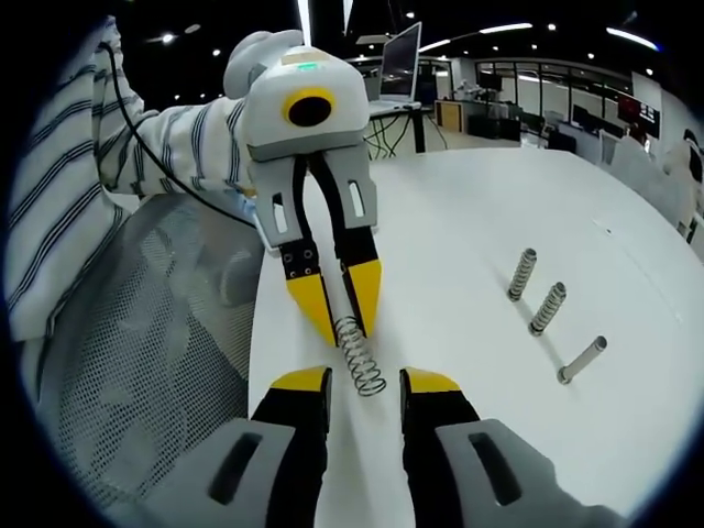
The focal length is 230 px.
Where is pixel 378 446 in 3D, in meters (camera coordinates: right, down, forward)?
(0.012, 0.125, 0.129)

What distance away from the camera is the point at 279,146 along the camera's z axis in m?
0.12

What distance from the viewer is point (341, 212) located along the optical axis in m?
0.14

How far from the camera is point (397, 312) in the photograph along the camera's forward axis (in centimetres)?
21.6

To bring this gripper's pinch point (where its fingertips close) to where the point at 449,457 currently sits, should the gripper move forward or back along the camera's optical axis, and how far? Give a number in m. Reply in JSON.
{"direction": "back", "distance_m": 0.079}

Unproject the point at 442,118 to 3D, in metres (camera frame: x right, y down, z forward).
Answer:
(1.752, -3.242, 4.047)

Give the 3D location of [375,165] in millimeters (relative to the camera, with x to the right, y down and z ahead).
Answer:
(36, -261, 550)

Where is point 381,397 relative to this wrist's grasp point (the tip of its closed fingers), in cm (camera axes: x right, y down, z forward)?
(1.1, 3.6, 3.2)

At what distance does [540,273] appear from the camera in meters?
0.21

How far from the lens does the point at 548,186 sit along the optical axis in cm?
37.7

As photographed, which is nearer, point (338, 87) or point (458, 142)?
point (338, 87)

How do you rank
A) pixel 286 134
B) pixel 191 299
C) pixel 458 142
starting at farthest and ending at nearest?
1. pixel 458 142
2. pixel 191 299
3. pixel 286 134

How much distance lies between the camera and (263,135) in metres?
0.11

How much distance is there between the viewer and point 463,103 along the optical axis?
3.44 meters

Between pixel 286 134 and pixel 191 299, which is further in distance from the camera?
pixel 191 299

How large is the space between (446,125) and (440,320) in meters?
5.28

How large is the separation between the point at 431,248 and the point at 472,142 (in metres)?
4.22

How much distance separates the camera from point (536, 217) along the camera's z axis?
0.974 feet

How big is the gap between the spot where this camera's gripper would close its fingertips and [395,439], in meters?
0.06

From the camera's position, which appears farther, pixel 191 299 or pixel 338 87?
pixel 191 299

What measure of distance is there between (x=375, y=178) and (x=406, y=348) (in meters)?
0.39

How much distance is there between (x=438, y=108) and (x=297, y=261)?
547.2cm

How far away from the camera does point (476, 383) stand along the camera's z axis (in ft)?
0.49

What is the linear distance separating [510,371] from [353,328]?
136 millimetres

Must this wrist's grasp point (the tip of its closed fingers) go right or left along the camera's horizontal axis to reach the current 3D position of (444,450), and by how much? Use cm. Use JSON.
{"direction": "right", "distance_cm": 2.0}

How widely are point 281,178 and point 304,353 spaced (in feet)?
0.49

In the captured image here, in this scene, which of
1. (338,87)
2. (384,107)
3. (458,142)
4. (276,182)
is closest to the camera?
(338,87)
